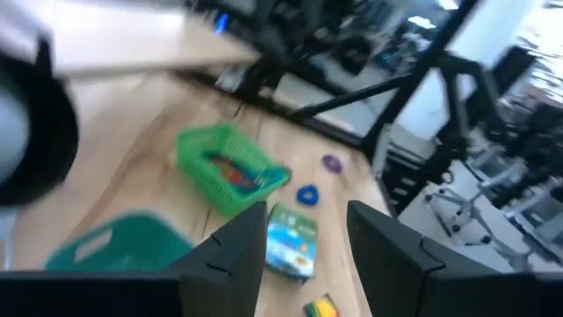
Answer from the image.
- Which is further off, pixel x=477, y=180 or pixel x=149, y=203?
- Pixel x=477, y=180 lies farther out.
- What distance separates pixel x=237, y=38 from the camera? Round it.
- It's about 24 inches away.
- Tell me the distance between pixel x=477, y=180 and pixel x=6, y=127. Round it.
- Somewhere around 128 inches.
